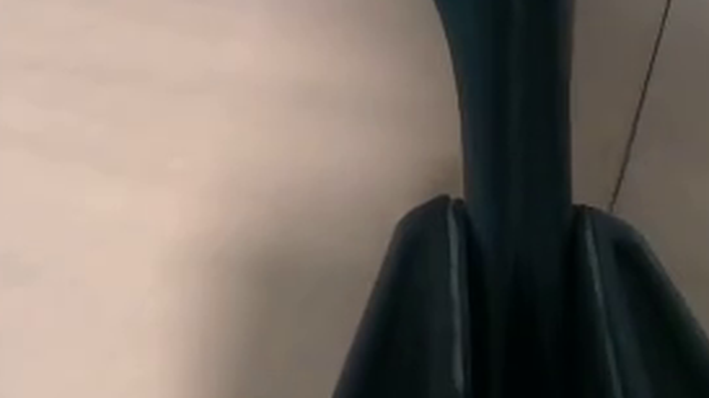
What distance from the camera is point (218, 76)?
0.604 feet

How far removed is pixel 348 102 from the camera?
17.8 centimetres

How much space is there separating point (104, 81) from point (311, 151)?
0.05 meters

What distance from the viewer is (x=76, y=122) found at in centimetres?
18.5

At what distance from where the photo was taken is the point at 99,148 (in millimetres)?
183

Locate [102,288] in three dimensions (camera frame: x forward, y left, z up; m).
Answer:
(0.171, 0.049, -0.018)

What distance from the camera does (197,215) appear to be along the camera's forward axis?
17.5cm

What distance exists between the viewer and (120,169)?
18.1cm

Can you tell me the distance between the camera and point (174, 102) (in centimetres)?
18.4

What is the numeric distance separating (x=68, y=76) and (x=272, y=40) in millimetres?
44

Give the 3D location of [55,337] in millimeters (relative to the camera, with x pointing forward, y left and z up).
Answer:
(168, 57, -27)

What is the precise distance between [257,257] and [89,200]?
37 millimetres

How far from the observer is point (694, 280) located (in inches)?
6.18

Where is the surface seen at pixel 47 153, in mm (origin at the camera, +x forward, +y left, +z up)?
(184, 62, 9)

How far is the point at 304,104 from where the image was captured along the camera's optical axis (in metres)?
0.18

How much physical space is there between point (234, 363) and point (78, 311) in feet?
0.11
